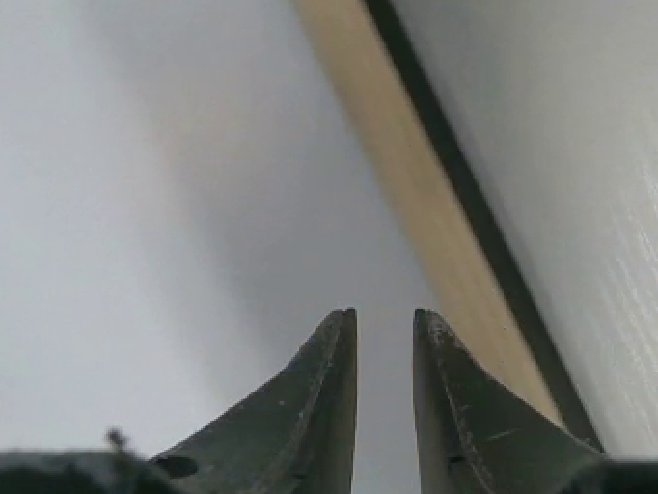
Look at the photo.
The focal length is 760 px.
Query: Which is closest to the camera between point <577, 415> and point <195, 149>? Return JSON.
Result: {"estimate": "point <577, 415>"}
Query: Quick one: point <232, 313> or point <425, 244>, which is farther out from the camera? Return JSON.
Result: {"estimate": "point <232, 313>"}
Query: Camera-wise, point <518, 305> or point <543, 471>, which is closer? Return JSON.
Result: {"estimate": "point <543, 471>"}
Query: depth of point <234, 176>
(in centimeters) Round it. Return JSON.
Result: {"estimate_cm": 23}
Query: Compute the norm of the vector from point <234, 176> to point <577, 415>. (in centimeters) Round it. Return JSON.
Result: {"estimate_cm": 12}
